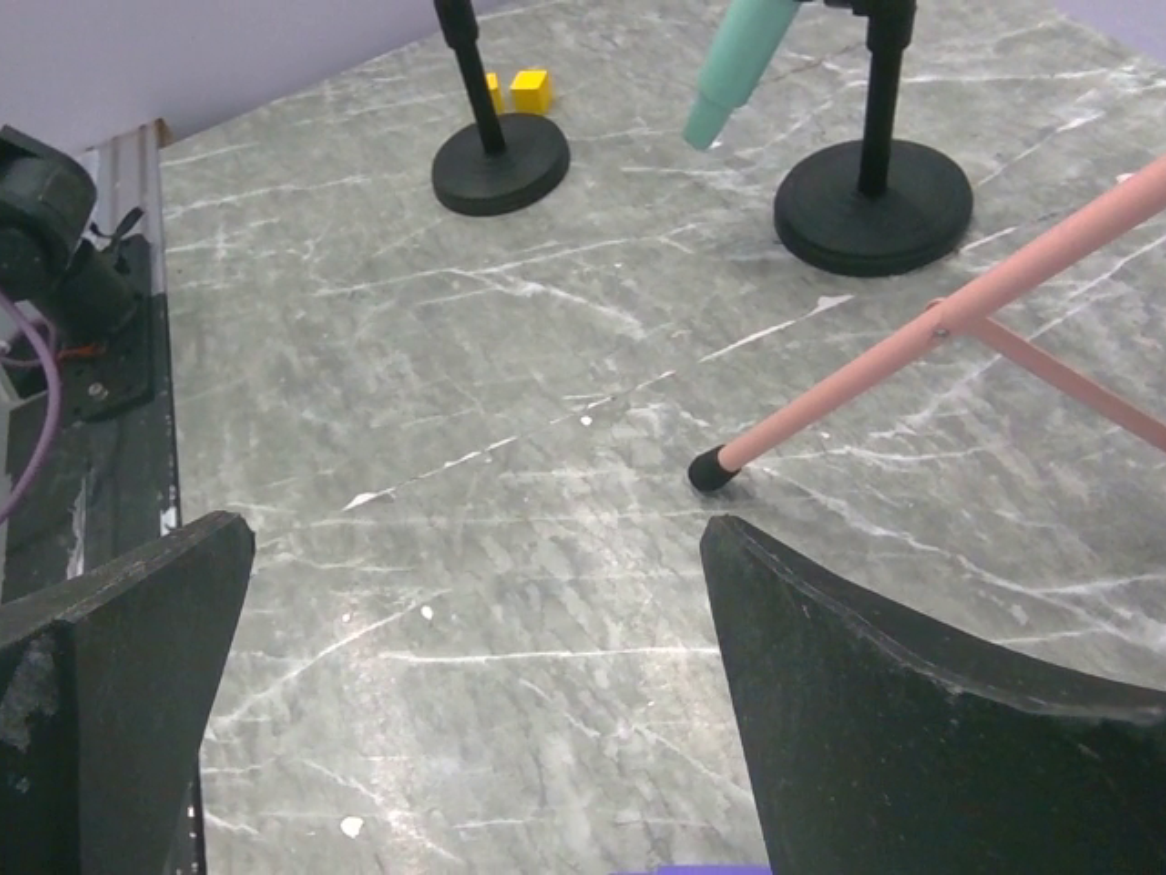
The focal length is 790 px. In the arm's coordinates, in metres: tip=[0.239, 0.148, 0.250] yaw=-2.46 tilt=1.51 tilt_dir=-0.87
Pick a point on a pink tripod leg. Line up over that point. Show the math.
Pink tripod leg: pixel (1154, 181)
Going straight down, the gripper lands at: (620, 806)
Offset right in the image ≈ 0.184 m
Offset up in the image ≈ 0.117 m
Image right, in the arm's axes = (cos(yaw), sin(yaw)) = (cos(-2.46), sin(-2.46)) = (-0.777, -0.630)
Image up, in the arm's axes = (-sin(yaw), cos(yaw)) = (0.630, -0.777)
Move = offset right * image right + offset up * image up = 0.184 * (-0.777, -0.630) + 0.117 * (0.630, -0.777) = (-0.069, -0.207) m
New position = tip + move = (0.239, 0.148) + (-0.069, -0.207) = (0.170, -0.059) m
Distance to move = sqrt((-0.069)^2 + (-0.207)^2) = 0.218 m
Lined up to begin with (within 0.02 m)? 0.218 >= 0.02, so no
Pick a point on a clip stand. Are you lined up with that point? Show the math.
Clip stand: pixel (875, 199)
Going straight down, the gripper lands at: (620, 806)
Offset right in the image ≈ 0.188 m
Offset up in the image ≈ 0.333 m
Image right, in the arm's axes = (cos(yaw), sin(yaw)) = (cos(-2.46), sin(-2.46)) = (-0.777, -0.630)
Image up, in the arm's axes = (-sin(yaw), cos(yaw)) = (0.630, -0.777)
Move = offset right * image right + offset up * image up = 0.188 * (-0.777, -0.630) + 0.333 * (0.630, -0.777) = (0.064, -0.377) m
New position = tip + move = (0.239, 0.148) + (0.064, -0.377) = (0.303, -0.229) m
Distance to move = sqrt(0.064^2 + (-0.377)^2) = 0.382 m
Lined up (within 0.02 m)? 0.382 >= 0.02, so no
